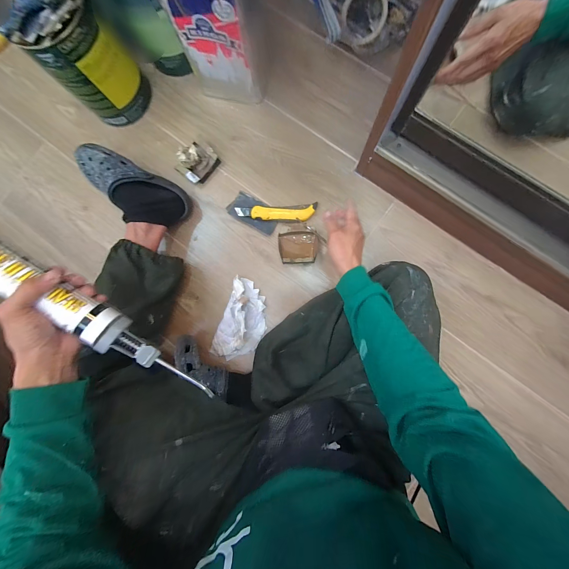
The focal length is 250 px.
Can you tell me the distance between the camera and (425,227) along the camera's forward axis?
1.855 ft

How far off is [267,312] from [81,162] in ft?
1.674

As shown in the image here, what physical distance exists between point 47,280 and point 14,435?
0.174 metres

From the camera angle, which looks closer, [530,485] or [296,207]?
[530,485]

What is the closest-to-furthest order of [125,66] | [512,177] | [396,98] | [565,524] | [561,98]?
[565,524] → [396,98] → [512,177] → [561,98] → [125,66]

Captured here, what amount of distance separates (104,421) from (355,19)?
0.926 meters

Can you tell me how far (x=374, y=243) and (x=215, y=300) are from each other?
39.2 cm

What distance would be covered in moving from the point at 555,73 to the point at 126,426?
3.119 feet

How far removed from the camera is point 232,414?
1.531ft

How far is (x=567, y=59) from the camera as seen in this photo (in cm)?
43.2

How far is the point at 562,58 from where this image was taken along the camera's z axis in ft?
1.425

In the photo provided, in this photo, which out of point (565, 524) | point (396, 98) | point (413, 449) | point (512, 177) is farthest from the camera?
point (512, 177)

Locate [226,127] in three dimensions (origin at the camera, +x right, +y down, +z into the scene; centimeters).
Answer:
(-14.2, -38.4, 61.1)

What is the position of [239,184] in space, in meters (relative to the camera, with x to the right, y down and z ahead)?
(-0.109, -0.240, 0.602)

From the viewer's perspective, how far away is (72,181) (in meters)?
0.631

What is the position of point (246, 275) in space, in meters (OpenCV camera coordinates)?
(-0.091, -0.021, 0.595)

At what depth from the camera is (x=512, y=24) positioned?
0.418m

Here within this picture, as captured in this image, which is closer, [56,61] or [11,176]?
[56,61]

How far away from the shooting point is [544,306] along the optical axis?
534 mm

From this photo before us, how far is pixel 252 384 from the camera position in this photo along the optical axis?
499 millimetres

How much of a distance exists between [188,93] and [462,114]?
0.644 metres

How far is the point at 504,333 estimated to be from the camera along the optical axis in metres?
0.549

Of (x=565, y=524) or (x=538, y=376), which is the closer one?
(x=565, y=524)
